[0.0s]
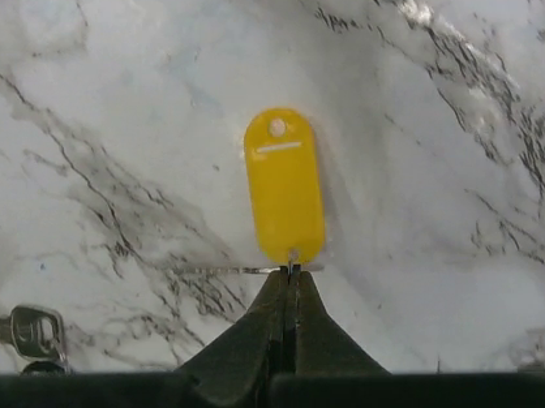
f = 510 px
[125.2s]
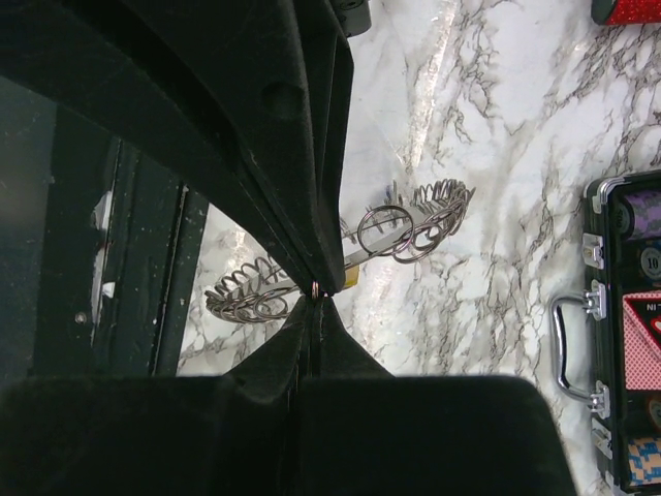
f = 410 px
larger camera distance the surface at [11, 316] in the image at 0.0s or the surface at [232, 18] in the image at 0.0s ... surface at [11, 316] in the image at 0.0s
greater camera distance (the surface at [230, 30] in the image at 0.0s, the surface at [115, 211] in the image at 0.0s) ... surface at [115, 211] in the image at 0.0s
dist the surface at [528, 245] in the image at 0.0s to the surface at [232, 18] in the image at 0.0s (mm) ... 120
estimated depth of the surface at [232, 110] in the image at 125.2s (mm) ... 77
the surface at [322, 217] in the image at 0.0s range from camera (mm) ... 162
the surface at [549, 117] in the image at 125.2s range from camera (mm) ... 351
